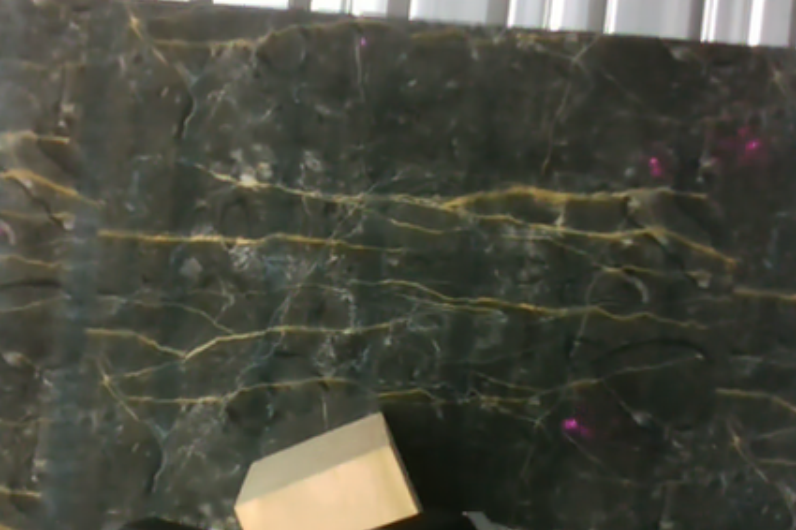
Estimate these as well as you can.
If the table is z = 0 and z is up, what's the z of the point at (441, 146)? About 0 cm.
